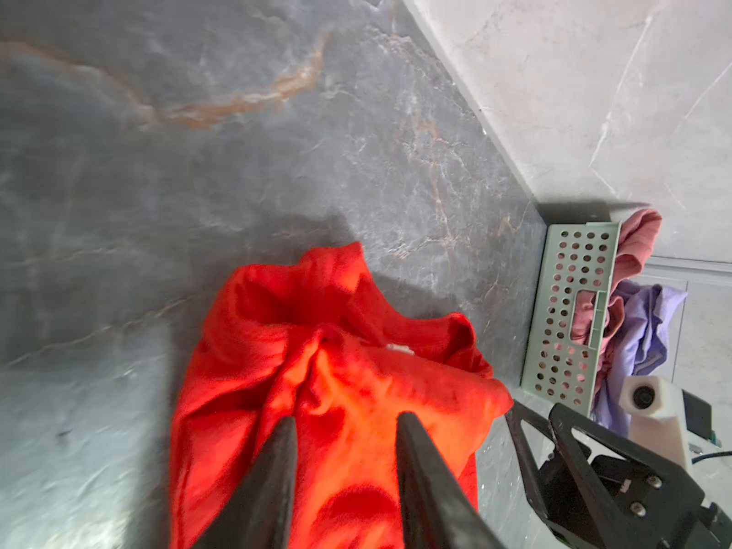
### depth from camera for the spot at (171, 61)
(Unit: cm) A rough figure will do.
About 9 centimeters.

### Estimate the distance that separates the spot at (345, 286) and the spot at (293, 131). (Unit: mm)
I'd say 66 millimeters.

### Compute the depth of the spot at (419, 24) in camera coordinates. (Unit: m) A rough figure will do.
The spot at (419, 24) sits about 0.18 meters away.

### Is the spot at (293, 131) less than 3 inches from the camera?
no

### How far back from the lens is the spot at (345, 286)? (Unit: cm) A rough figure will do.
Around 14 centimeters.

